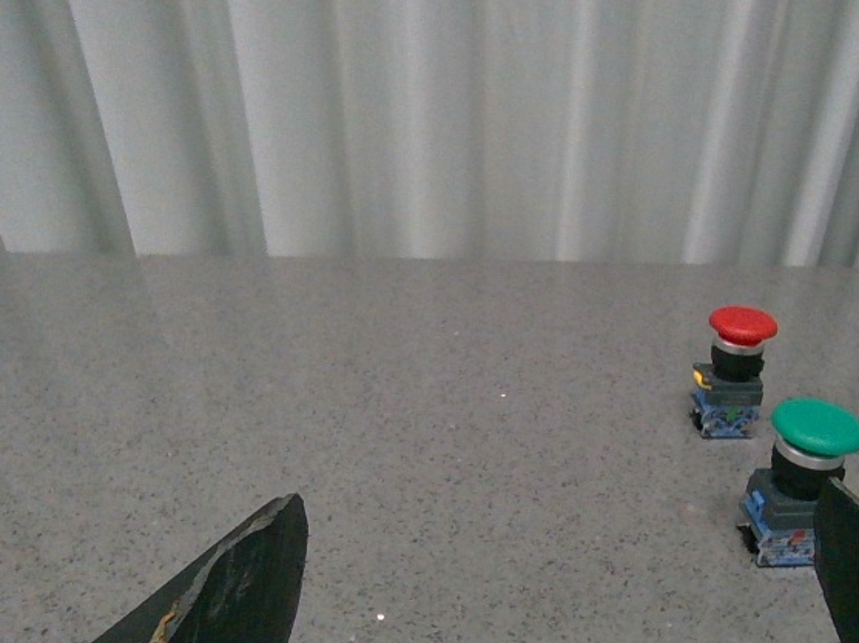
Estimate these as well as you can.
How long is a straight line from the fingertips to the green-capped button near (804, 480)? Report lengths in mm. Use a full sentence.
Distance from the claw tips to the green-capped button near (804, 480) is estimated at 209 millimeters.
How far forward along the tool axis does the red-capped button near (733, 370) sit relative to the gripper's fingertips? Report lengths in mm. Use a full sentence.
The remaining forward travel before the fingers are even with the red-capped button near (733, 370) is 236 millimeters.
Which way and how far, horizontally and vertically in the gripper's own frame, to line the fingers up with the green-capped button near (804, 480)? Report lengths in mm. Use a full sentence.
The alignment correction needed for the green-capped button near (804, 480) in the gripper's frame is 126 millimeters right and 105 millimeters down.
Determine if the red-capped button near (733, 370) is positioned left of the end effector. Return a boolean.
false
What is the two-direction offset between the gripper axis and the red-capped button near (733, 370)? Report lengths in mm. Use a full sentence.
To line the gripper up with the red-capped button near (733, 370) in its own frame, it should move 132 millimeters right and 110 millimeters down.
